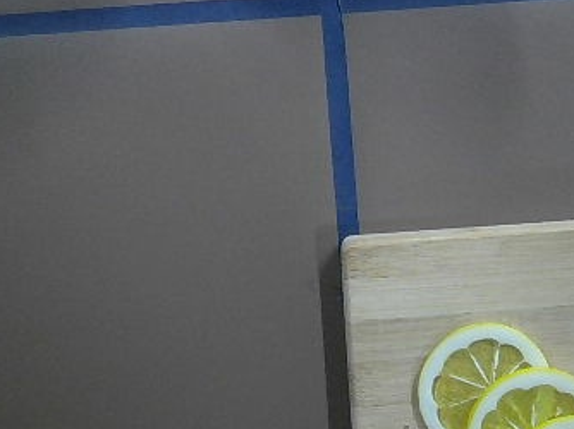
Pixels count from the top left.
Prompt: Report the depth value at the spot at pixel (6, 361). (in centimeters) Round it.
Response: approx. 38 centimeters

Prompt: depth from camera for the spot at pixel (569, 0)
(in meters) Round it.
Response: approx. 0.34 meters

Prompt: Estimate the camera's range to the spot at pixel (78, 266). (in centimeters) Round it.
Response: approx. 38 centimeters

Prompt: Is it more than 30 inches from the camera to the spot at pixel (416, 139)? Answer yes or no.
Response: no

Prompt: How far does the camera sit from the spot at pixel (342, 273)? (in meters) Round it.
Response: approx. 0.35 meters

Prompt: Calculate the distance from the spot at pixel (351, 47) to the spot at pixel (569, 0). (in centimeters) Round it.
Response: approx. 10 centimeters

